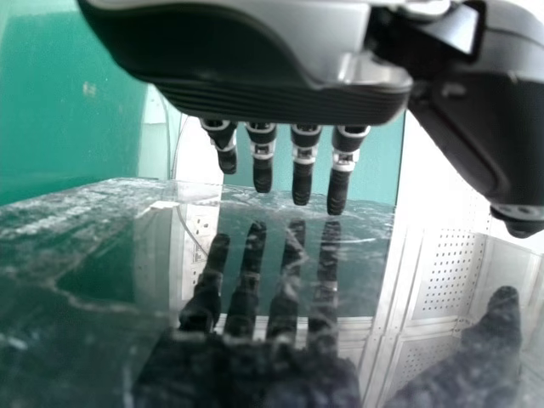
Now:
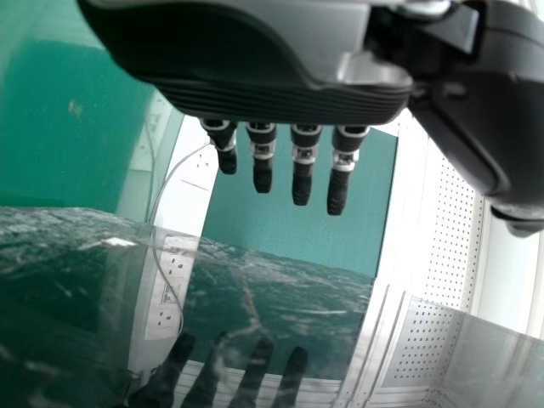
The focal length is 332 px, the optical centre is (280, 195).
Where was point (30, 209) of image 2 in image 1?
[72, 191]
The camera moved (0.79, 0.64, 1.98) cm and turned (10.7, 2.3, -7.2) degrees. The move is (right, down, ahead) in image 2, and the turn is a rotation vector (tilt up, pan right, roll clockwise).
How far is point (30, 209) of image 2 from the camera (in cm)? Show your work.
Match in image 1: (72, 191)
Lens distortion: too large to triangulate
Depth by eye: about 17.6 cm
